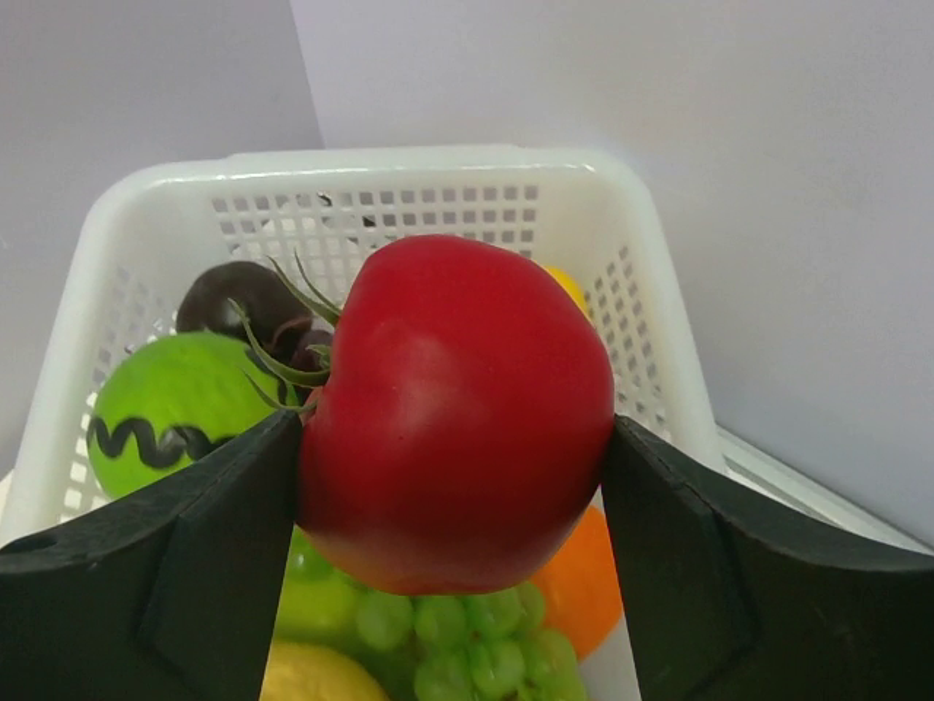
Camera's view: is rightward or leftward the way to push the red tomato located at (454, 411) so it ends up touching the black squiggle located at (152, 450)? Leftward
If this photo were rotated 90 degrees counterclockwise, would the black squiggle located at (152, 450) be above or below the orange fruit located at (580, 586)? Below
If the gripper was sweeping rightward in the camera view to line up with the orange fruit located at (580, 586) and stopped now, which describes its error, stopped short or overshot? Stopped short
